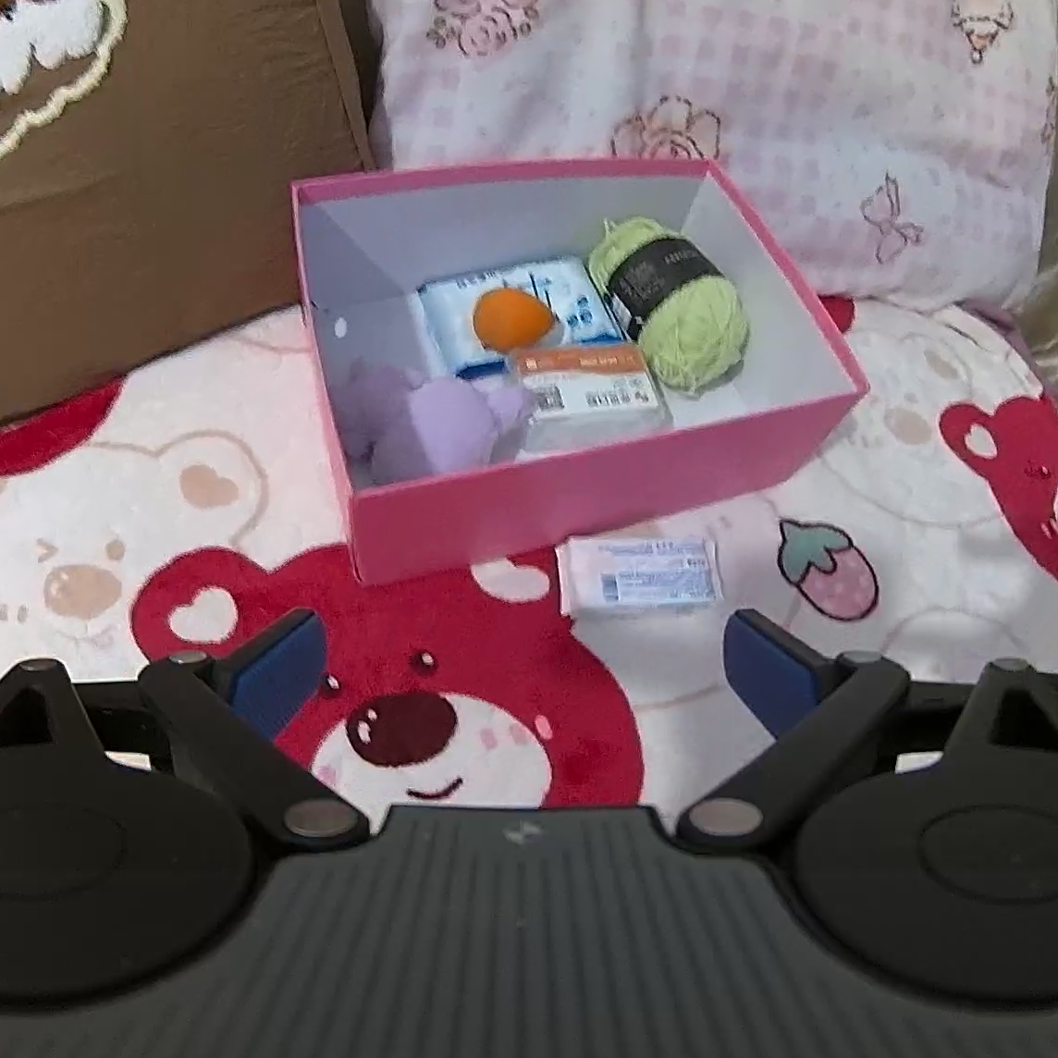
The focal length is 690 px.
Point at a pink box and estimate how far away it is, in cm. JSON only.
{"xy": [605, 488], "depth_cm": 34.0}
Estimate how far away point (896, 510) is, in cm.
43.3
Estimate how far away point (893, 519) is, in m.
0.428
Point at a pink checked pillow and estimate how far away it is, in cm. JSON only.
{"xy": [744, 72], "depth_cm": 42.0}
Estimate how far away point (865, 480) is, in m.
0.443
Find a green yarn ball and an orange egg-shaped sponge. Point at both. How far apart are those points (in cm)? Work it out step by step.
Green yarn ball: pixel (683, 317), depth ≈ 41.7 cm
Orange egg-shaped sponge: pixel (508, 317), depth ≈ 40.8 cm
Offset in the image plane ≈ 10.9 cm
Depth offset = 41.7 - 40.8 = 0.9 cm
Distance = sqrt(offset in the image plane^2 + depth offset^2) = sqrt(10.9^2 + 0.9^2) = 10.9 cm
